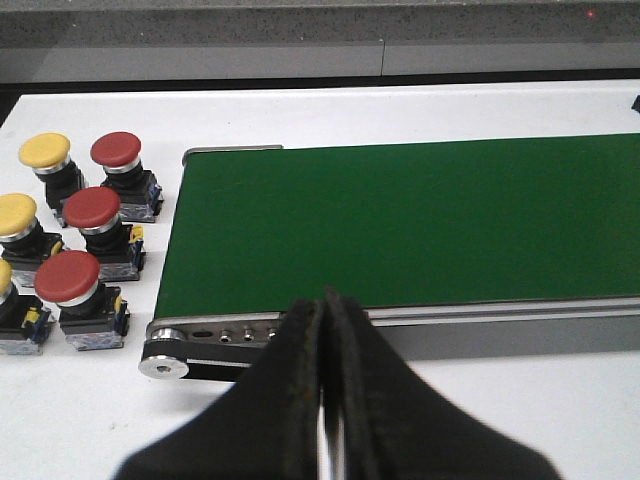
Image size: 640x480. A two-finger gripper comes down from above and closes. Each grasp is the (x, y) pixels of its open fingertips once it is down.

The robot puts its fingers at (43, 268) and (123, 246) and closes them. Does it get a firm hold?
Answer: No

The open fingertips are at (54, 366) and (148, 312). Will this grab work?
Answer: No

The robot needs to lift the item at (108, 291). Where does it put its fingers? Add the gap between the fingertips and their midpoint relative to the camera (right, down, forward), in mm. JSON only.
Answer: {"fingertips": [[38, 326], [125, 274]], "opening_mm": 60, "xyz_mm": [-158, 54, 329]}

